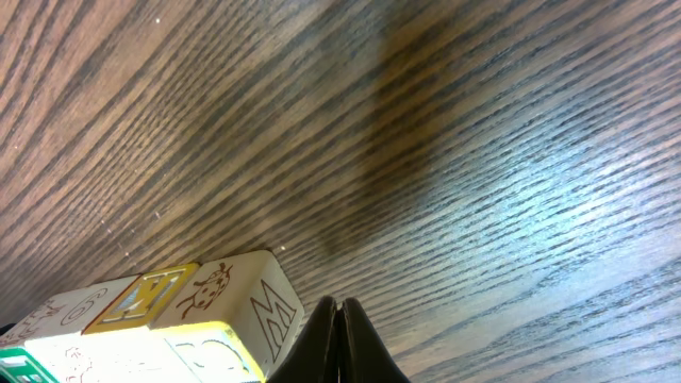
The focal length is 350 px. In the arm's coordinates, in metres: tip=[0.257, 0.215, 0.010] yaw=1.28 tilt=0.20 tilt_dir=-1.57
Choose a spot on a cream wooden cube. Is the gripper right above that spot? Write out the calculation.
Cream wooden cube: pixel (228, 323)
Going straight down, the gripper lands at: (348, 271)
Offset right in the picture: about -0.027 m
Offset up in the picture: about 0.002 m
Picture right, in the arm's axes = (cos(yaw), sin(yaw)) = (cos(1.28), sin(1.28)) = (0.287, 0.958)
Picture up, in the arm's axes = (-sin(yaw), cos(yaw)) = (-0.958, 0.287)
Move = offset right * picture right + offset up * picture up = -0.027 * (0.287, 0.958) + 0.002 * (-0.958, 0.287) = (-0.010, -0.025) m
Goal = tip + move = (0.257, 0.215) + (-0.010, -0.025) = (0.247, 0.190) m
Length of the move = sqrt((-0.010)^2 + (-0.025)^2) = 0.027 m
Lined up (within 0.02 m)? 0.027 >= 0.02, so no
